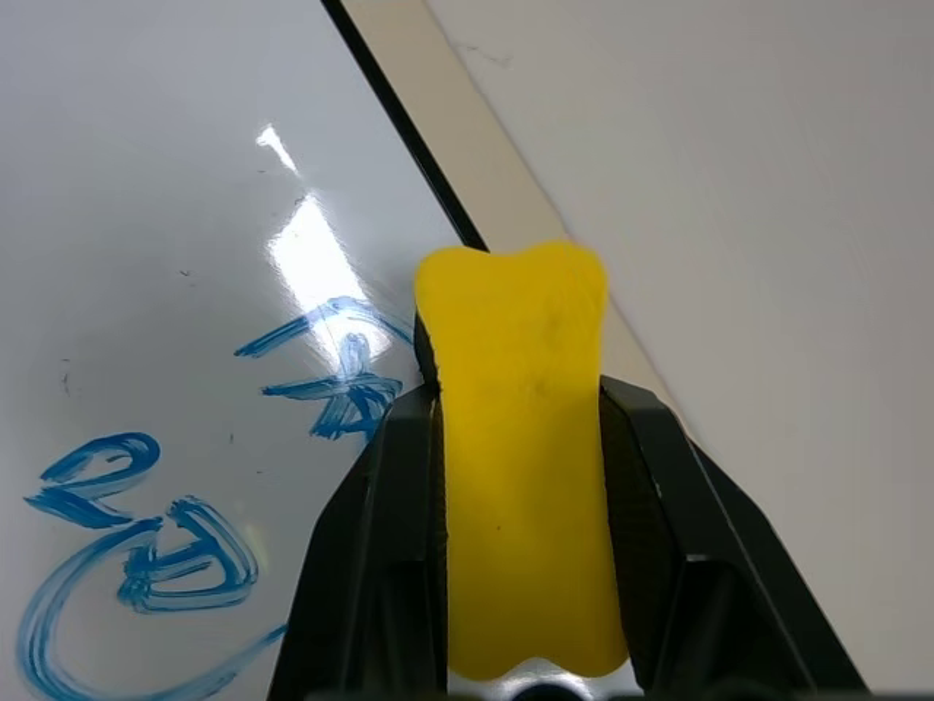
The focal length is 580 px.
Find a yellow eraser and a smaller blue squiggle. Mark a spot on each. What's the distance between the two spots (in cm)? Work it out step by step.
Yellow eraser: pixel (511, 320), depth ~ 9.1 cm
Smaller blue squiggle: pixel (69, 500), depth ~ 10.6 cm
Gap across the image ~ 8.7 cm
Depth gap = 10.6 - 9.1 = 1.5 cm
Total distance = sqrt(gap across the image**2 + depth gap**2) = sqrt(8.7**2 + 1.5**2) = 8.8 cm
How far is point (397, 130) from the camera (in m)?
0.136
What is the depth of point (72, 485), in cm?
10.7
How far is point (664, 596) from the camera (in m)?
0.065
